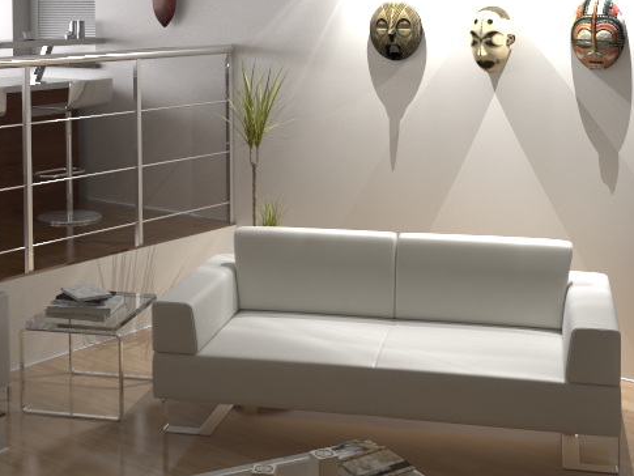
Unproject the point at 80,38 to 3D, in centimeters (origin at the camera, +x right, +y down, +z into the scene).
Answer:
(-149, -124, 707)

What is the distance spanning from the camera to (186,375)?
462 centimetres

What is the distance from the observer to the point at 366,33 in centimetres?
603

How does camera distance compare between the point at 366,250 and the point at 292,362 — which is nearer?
the point at 292,362

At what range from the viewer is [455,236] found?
5039 millimetres

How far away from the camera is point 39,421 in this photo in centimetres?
494

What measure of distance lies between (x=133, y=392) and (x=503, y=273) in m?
1.73

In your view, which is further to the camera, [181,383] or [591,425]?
[181,383]

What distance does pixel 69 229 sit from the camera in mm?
6576

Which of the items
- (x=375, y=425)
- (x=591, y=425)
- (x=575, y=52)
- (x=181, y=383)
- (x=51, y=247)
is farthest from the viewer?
(x=51, y=247)

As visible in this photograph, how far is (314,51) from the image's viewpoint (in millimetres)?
6253

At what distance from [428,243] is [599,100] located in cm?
111

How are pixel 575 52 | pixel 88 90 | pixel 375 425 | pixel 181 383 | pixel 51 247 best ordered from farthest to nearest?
pixel 88 90, pixel 51 247, pixel 575 52, pixel 375 425, pixel 181 383

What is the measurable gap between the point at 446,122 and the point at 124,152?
2356mm

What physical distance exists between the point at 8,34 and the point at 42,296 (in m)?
2.81

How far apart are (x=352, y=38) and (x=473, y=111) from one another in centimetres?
81

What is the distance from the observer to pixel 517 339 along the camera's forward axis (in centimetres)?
476

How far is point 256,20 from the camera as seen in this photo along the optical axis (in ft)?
21.2

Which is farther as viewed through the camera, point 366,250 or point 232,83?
point 232,83

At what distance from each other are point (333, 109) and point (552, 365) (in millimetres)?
2248

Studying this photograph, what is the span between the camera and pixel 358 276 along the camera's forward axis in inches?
199

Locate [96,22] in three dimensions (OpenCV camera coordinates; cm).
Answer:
(-143, -138, 724)

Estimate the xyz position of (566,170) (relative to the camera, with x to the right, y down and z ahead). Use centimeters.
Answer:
(118, -32, 551)
